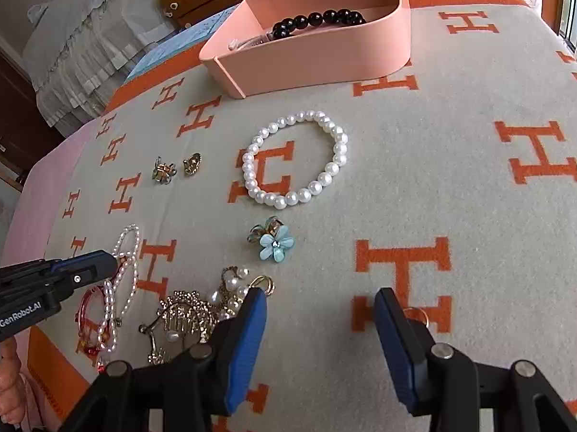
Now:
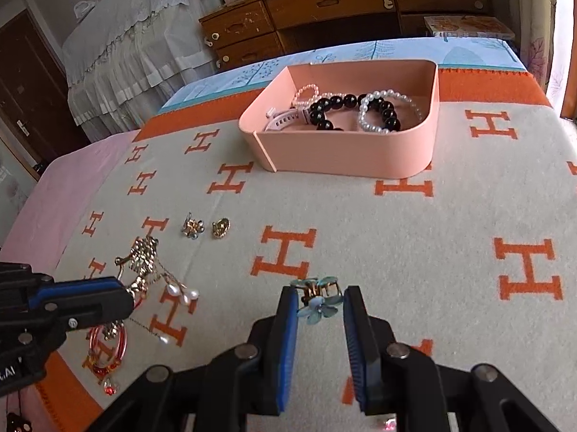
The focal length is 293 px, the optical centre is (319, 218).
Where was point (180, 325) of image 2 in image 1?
[160, 277]
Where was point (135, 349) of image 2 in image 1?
[121, 317]
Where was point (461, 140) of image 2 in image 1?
[439, 37]
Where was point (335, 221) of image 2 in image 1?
[314, 129]
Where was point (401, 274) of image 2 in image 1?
[396, 169]
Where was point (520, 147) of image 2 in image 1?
[504, 39]
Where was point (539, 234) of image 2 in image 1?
[543, 116]
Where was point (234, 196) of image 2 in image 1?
[204, 131]
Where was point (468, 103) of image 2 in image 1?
[440, 6]
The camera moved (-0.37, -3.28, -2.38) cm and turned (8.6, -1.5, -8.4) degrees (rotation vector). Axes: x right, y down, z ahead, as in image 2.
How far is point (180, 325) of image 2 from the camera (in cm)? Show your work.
Same point in image 1: (160, 277)
Lens distortion: too large to triangulate
Depth: about 20.4 cm
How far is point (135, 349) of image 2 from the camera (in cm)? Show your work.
Same point in image 1: (121, 317)
Lens distortion: too large to triangulate
Depth: about 20.0 cm
